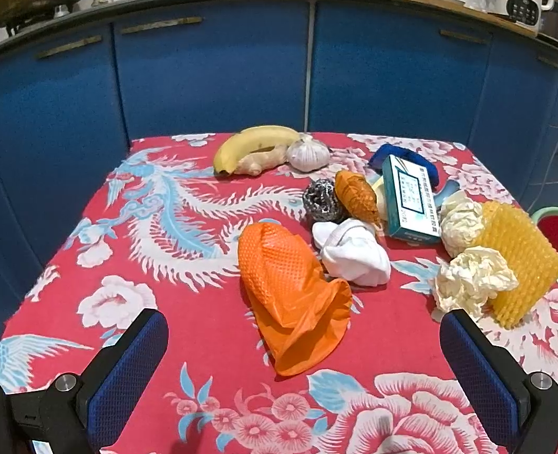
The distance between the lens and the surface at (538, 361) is 18.1 cm.
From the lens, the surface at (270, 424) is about 17.2 cm away.
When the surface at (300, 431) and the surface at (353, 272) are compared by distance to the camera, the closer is the surface at (300, 431).
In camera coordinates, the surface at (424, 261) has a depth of 28.0 cm.
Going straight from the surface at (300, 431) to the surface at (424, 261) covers 19.0 cm.
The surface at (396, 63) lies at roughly 60.3 cm from the camera.
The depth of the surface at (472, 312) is 21.4 cm.
